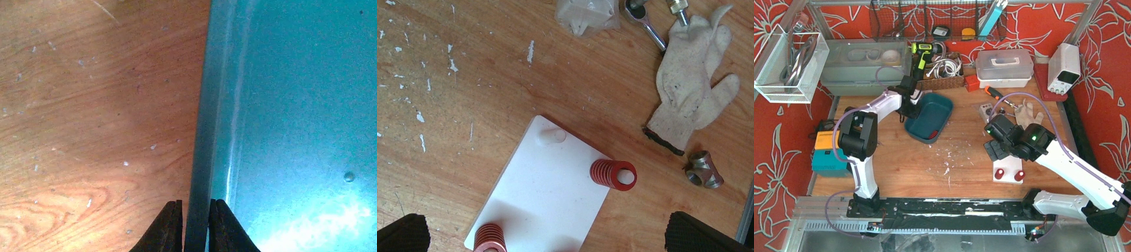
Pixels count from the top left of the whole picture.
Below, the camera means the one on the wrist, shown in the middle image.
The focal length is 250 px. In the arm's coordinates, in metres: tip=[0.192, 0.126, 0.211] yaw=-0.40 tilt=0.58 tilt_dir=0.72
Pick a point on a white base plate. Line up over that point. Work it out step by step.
White base plate: pixel (547, 190)
Where the gripper would land: (502, 176)
Gap right in the picture ≈ 0.049 m
Gap up in the picture ≈ -0.017 m
Picture right, in the arm's axes = (cos(yaw), sin(yaw)) = (cos(-0.40), sin(-0.40)) = (0.921, -0.389)
Picture up, in the arm's axes = (-sin(yaw), cos(yaw)) = (0.389, 0.921)
Move = gap right × picture right + gap up × picture up = 0.049 × (0.921, -0.389) + (-0.017) × (0.389, 0.921) = (0.039, -0.035) m
New position = tip + move = (0.192, 0.126) + (0.039, -0.035) = (0.231, 0.091) m
Length of the move = √(0.039² + (-0.035)²) = 0.052 m
Lined up to begin with (within 0.02 m)? 0.052 ≥ 0.02, so no
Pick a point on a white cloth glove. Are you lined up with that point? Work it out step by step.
White cloth glove: pixel (694, 86)
Where the gripper would land: (502, 176)
Gap right in the picture ≈ 0.247 m
Gap up in the picture ≈ 0.109 m
Picture right, in the arm's axes = (cos(yaw), sin(yaw)) = (cos(-0.40), sin(-0.40)) = (0.921, -0.389)
Picture up, in the arm's axes = (-sin(yaw), cos(yaw)) = (0.389, 0.921)
Move = gap right × picture right + gap up × picture up = 0.247 × (0.921, -0.389) + 0.109 × (0.389, 0.921) = (0.270, 0.004) m
New position = tip + move = (0.192, 0.126) + (0.270, 0.004) = (0.462, 0.130) m
Length of the move = √(0.270² + 0.004²) = 0.270 m
Lined up (within 0.02 m)? 0.270 ≥ 0.02, so no
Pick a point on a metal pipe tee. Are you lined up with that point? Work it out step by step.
Metal pipe tee: pixel (702, 171)
Where the gripper would land: (502, 176)
Gap right in the picture ≈ 0.258 m
Gap up in the picture ≈ -0.002 m
Picture right, in the arm's axes = (cos(yaw), sin(yaw)) = (cos(-0.40), sin(-0.40)) = (0.921, -0.389)
Picture up, in the arm's axes = (-sin(yaw), cos(yaw)) = (0.389, 0.921)
Move = gap right × picture right + gap up × picture up = 0.258 × (0.921, -0.389) + (-0.002) × (0.389, 0.921) = (0.237, -0.102) m
New position = tip + move = (0.192, 0.126) + (0.237, -0.102) = (0.429, 0.024) m
Length of the move = √(0.237² + (-0.102)²) = 0.258 m
Lined up (within 0.02 m)? 0.258 ≥ 0.02, so no
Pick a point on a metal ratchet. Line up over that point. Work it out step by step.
Metal ratchet: pixel (645, 13)
Where the gripper would land: (502, 176)
Gap right in the picture ≈ 0.182 m
Gap up in the picture ≈ 0.202 m
Picture right, in the arm's axes = (cos(yaw), sin(yaw)) = (cos(-0.40), sin(-0.40)) = (0.921, -0.389)
Picture up, in the arm's axes = (-sin(yaw), cos(yaw)) = (0.389, 0.921)
Move = gap right × picture right + gap up × picture up = 0.182 × (0.921, -0.389) + 0.202 × (0.389, 0.921) = (0.246, 0.115) m
New position = tip + move = (0.192, 0.126) + (0.246, 0.115) = (0.438, 0.241) m
Length of the move = √(0.246² + 0.115²) = 0.272 m
Lined up to begin with (within 0.02 m)? 0.272 ≥ 0.02, so no
